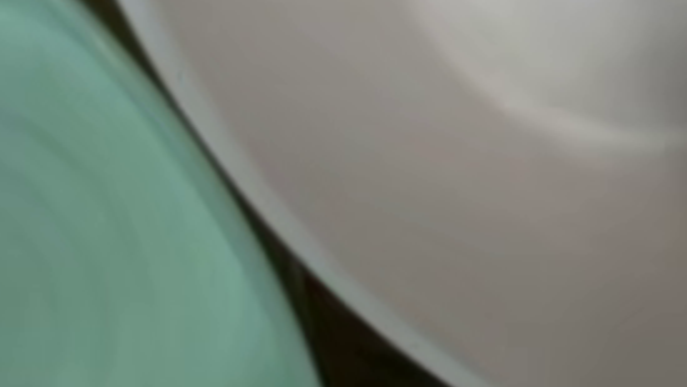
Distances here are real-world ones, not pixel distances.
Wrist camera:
- the spot at pixel (353, 375) ↔ the spot at pixel (136, 355) distance: 1.2 in
- d(the spot at pixel (103, 96), the spot at pixel (3, 96)): 0.5 in
- lens-to-spot at pixel (353, 375) distance: 4.3 in
- depth to the spot at pixel (41, 298): 4.2 in
- the spot at pixel (63, 6) ↔ the spot at pixel (41, 298) distance: 1.5 in
- measured depth of the spot at pixel (103, 96): 3.8 in
